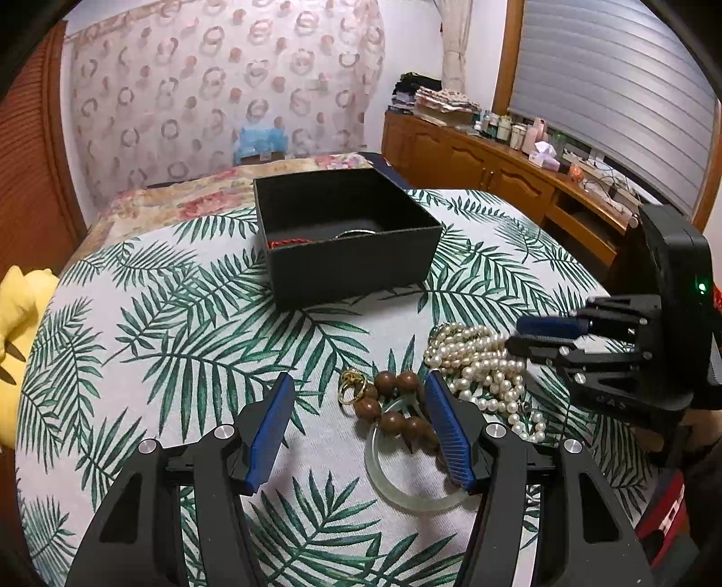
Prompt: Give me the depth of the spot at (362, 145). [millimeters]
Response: 1945 mm.

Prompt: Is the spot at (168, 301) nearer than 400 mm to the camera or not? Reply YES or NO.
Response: YES.

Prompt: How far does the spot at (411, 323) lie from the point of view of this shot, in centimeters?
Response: 20.3 cm.

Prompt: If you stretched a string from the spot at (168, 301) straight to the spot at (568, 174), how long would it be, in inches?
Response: 64.7 in.

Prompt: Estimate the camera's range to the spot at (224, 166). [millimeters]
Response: 1645 mm.

